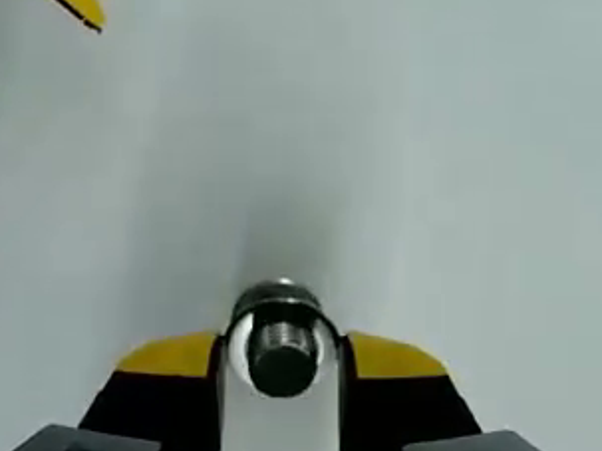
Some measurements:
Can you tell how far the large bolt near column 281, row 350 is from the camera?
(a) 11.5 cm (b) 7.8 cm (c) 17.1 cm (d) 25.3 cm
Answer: a
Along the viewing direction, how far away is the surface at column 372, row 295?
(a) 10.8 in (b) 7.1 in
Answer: b
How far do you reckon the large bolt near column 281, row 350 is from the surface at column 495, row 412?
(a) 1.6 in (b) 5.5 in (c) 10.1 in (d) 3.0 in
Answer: b
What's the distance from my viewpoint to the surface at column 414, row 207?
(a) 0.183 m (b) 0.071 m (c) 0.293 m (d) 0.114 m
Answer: a
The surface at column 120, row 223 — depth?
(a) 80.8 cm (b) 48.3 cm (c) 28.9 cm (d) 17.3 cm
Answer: d
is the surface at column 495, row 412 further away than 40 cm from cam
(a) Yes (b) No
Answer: b
